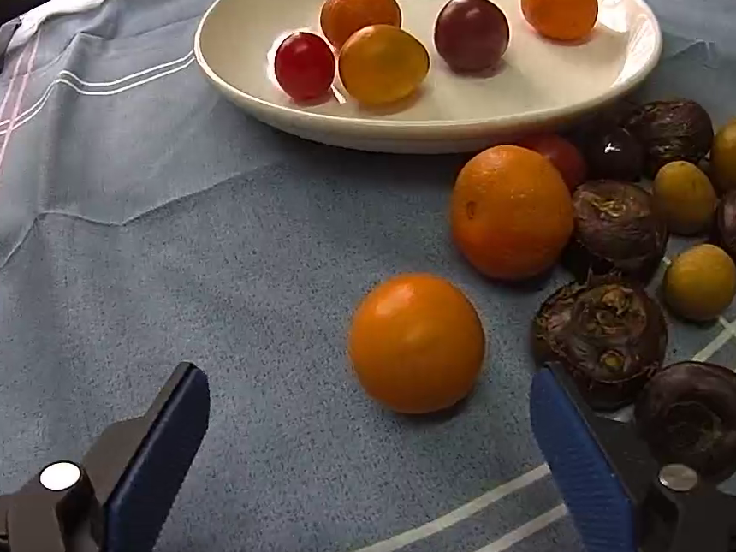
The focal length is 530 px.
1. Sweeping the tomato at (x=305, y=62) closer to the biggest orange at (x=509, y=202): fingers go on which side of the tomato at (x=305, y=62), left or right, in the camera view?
Left
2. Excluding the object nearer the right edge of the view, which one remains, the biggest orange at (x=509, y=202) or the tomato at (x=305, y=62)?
The tomato
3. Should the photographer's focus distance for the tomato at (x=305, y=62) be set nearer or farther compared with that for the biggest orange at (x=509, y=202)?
Farther
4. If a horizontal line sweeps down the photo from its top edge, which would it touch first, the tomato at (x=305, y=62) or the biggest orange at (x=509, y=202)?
The tomato
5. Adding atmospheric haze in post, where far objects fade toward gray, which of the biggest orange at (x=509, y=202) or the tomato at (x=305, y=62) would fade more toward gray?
The tomato
